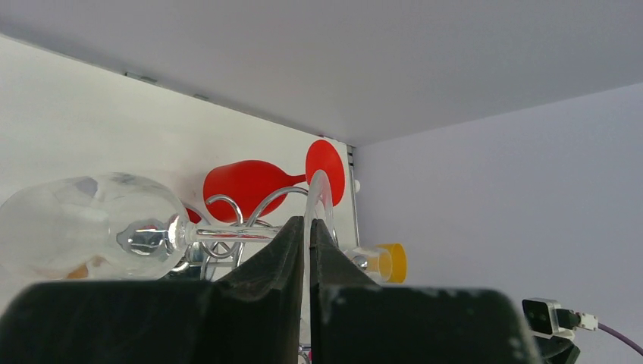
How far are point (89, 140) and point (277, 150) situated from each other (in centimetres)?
34.3

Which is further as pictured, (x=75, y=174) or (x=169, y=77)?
(x=169, y=77)

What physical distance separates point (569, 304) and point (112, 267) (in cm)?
84.7

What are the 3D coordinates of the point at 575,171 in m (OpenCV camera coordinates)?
(0.550, -0.031, 0.699)

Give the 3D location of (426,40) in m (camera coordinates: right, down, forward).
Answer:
(0.141, -0.193, 0.432)

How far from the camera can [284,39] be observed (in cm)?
40.6

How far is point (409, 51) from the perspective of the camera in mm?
456

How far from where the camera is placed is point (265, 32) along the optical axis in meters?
0.389

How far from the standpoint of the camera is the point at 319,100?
0.612m

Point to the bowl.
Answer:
(91, 223)

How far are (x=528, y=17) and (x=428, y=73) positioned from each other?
0.520 feet

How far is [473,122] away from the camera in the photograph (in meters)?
0.811

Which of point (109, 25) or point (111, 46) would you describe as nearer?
point (109, 25)

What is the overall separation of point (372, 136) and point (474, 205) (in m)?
0.308

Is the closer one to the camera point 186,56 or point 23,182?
point 23,182

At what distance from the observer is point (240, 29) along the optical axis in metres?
0.381

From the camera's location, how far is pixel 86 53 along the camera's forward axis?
0.398 m

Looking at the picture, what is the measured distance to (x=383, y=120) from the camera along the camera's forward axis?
2.477 feet
